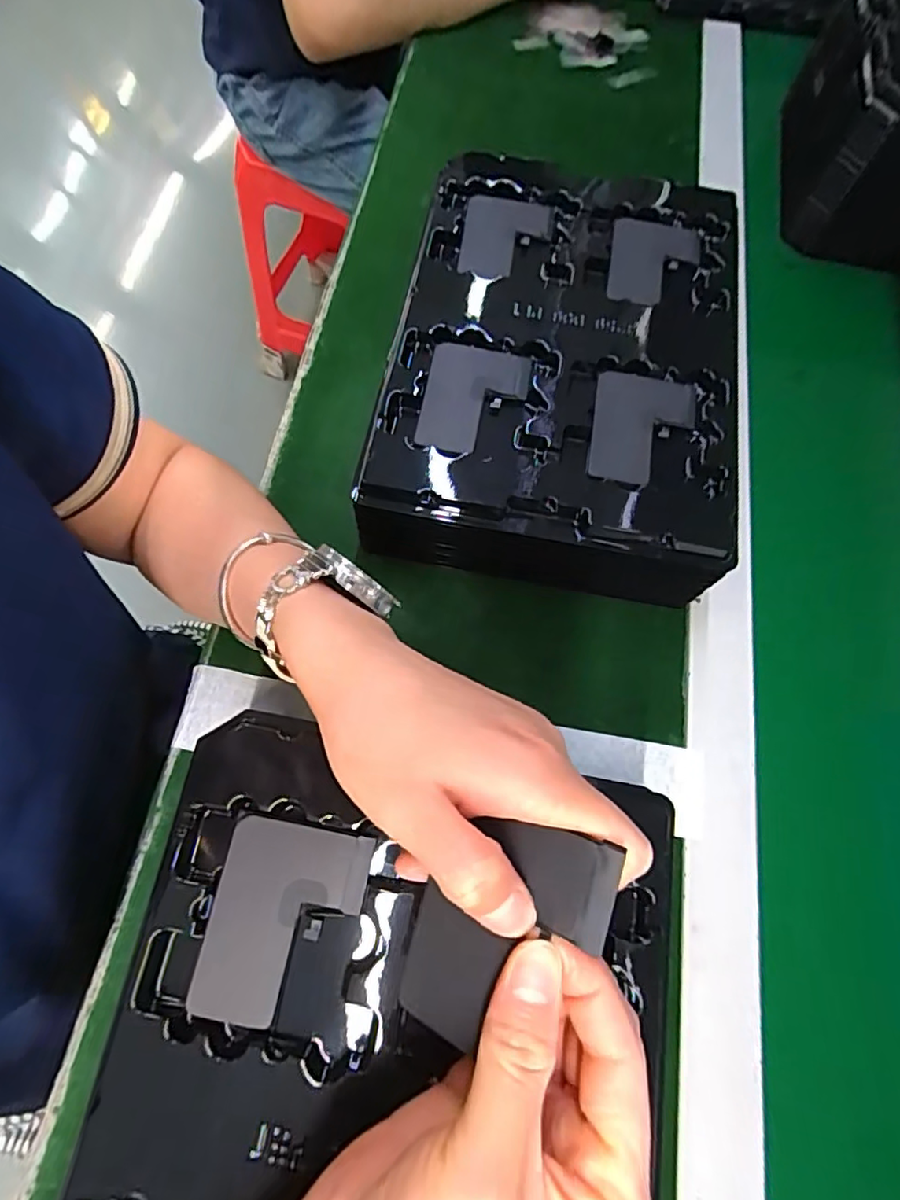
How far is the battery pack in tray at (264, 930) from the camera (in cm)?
23.9
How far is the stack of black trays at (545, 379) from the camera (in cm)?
39.3
